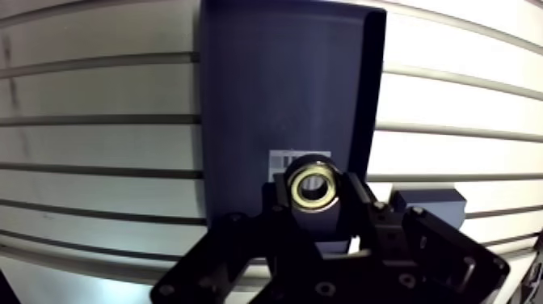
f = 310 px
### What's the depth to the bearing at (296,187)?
17.7 centimeters

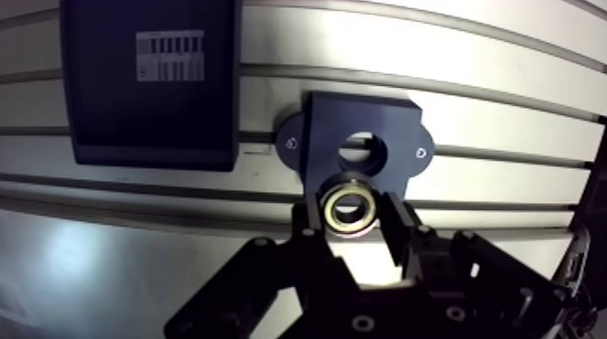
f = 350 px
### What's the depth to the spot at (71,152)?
25.3 centimeters

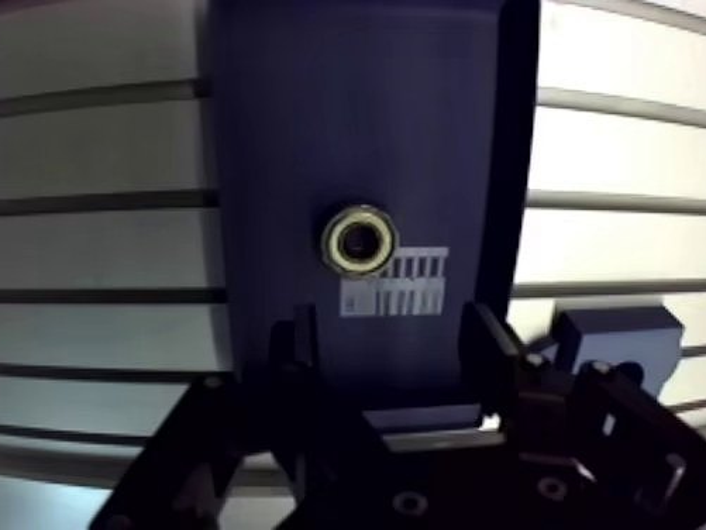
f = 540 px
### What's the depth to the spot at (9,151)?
21.2 centimeters

